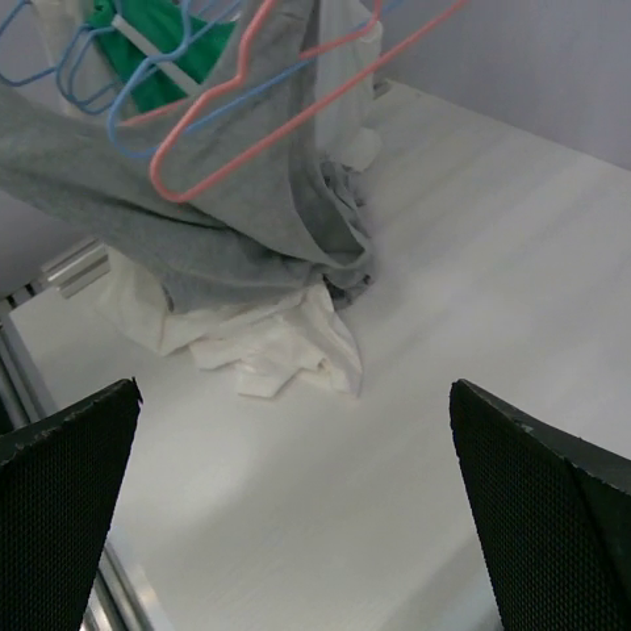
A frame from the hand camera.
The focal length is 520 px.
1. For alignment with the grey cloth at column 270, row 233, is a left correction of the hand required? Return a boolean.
true
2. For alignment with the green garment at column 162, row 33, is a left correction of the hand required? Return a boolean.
true
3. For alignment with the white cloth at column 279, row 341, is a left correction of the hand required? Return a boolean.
true
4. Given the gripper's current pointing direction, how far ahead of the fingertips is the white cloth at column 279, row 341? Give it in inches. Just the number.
9.9
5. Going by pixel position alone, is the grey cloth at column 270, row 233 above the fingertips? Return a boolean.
true
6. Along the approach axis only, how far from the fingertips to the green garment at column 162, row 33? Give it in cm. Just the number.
36.2
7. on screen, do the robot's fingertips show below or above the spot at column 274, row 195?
below
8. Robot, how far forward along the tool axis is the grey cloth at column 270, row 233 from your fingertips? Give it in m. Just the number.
0.259
